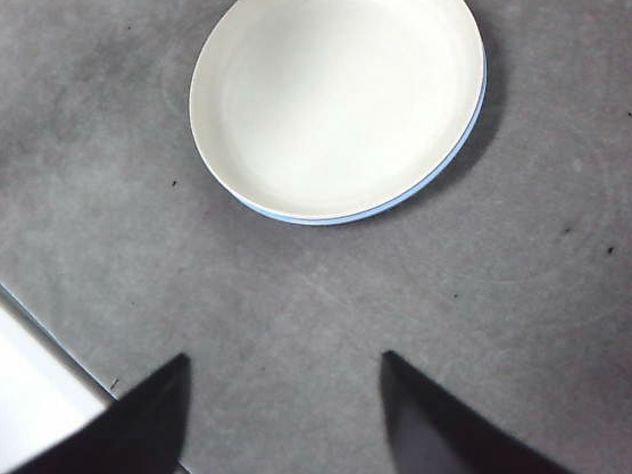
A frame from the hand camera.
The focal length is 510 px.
left/right + up/down from the tool axis to the white plate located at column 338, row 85
A rough figure will do. Answer in a sentence. Shift 4 centimeters right and 5 centimeters up.
How much reach is still needed along the approach axis to get level with the white plate? A rough figure will do. Tell me briefly. 29 centimeters forward.
